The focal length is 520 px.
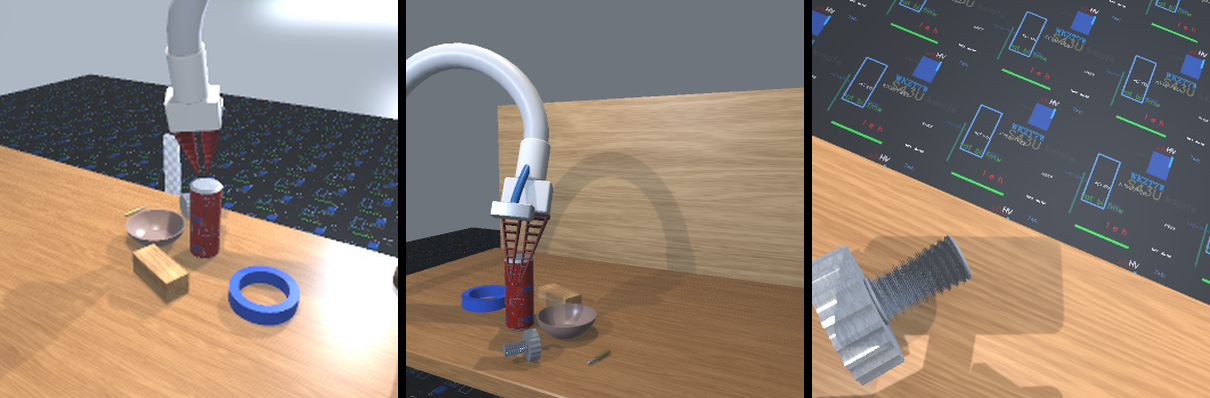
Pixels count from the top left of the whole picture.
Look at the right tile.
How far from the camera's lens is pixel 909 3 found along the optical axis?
1.36m

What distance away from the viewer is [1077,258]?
229mm

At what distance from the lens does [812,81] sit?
1.25 meters

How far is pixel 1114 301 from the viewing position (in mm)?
224

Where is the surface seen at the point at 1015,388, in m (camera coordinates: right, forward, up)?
(0.002, 0.208, -0.076)

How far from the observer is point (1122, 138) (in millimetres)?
1294

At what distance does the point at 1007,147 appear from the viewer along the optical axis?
1250 mm

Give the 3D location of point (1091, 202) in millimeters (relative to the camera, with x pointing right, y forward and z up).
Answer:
(191, 1228, -8)

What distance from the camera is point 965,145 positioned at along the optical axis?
4.066 ft

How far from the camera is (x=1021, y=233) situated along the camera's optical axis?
0.23 m

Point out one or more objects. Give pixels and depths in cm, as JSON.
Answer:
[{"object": "bolt", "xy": [890, 294], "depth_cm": 18.5}]
